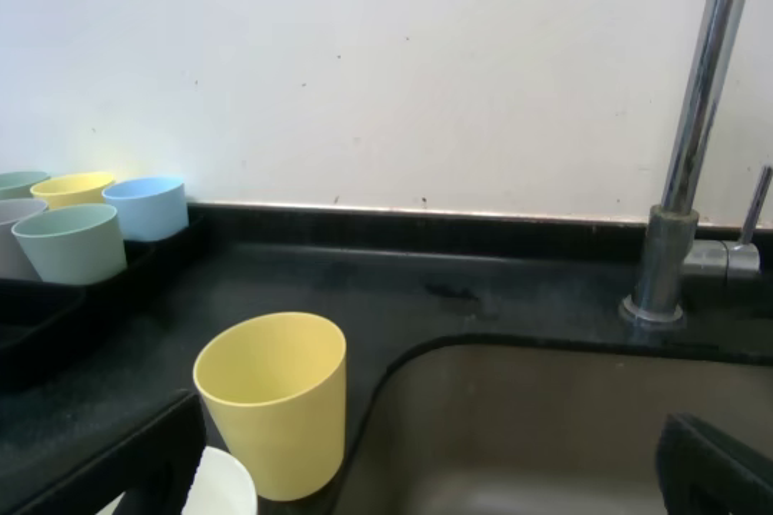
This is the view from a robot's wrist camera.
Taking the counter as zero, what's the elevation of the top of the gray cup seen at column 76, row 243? 3.6 inches
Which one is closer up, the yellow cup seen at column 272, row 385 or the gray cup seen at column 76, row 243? the yellow cup
